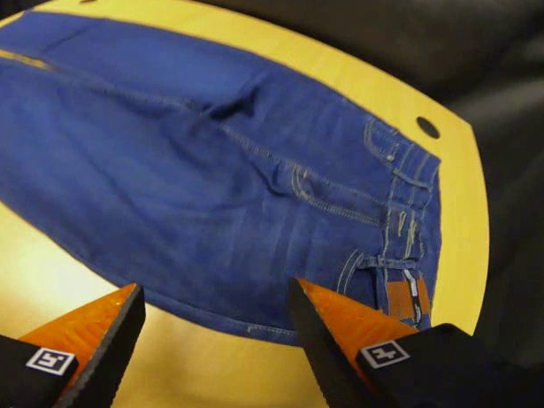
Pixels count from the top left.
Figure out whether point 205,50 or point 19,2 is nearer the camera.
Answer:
point 205,50
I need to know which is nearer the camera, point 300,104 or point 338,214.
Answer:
point 338,214
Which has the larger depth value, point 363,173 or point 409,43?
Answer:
point 409,43
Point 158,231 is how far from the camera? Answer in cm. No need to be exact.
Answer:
22 centimeters
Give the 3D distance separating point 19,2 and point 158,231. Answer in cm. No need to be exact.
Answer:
132 centimeters
